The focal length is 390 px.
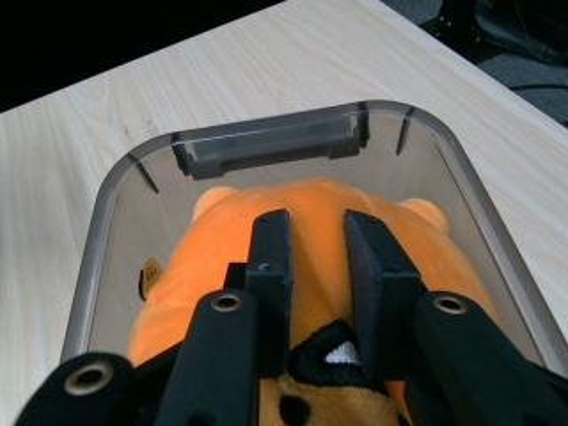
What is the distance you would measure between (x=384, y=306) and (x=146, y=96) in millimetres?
411

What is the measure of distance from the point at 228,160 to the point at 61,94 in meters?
0.344

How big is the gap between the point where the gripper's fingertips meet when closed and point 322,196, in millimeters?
16

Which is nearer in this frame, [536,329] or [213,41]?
[536,329]

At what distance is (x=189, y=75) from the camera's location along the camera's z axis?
0.431 metres

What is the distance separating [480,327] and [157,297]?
0.246 ft

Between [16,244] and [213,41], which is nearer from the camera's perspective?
[16,244]

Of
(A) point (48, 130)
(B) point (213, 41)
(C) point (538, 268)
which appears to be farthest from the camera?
(B) point (213, 41)

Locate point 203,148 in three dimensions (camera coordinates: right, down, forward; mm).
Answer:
(-41, -33, 193)

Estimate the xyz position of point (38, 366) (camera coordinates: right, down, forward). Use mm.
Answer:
(-172, 107, 263)

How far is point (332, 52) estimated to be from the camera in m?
0.428

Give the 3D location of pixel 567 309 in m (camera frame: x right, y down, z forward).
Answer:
(0.182, 0.062, 0.250)

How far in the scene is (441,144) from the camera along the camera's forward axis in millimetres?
173

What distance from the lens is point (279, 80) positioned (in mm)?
411

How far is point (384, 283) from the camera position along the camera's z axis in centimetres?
7.2

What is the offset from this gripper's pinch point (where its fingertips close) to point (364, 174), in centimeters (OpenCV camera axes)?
(3.8, -3.0, 10.4)

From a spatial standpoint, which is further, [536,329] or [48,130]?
[48,130]

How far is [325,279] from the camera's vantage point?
9.0cm

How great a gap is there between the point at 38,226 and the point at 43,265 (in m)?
0.044

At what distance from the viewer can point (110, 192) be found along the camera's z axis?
0.176 meters

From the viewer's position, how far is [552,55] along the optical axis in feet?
4.490

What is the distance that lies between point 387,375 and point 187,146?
14.9cm

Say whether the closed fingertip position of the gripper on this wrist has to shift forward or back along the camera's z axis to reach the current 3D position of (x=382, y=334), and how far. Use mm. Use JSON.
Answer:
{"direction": "back", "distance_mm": 38}

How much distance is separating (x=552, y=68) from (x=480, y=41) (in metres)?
0.266

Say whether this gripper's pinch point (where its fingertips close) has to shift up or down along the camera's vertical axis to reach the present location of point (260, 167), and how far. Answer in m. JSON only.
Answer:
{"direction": "up", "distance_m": 0.033}

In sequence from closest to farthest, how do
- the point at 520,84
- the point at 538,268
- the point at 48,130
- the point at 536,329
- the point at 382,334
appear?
the point at 382,334
the point at 536,329
the point at 538,268
the point at 48,130
the point at 520,84

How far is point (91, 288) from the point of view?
149mm
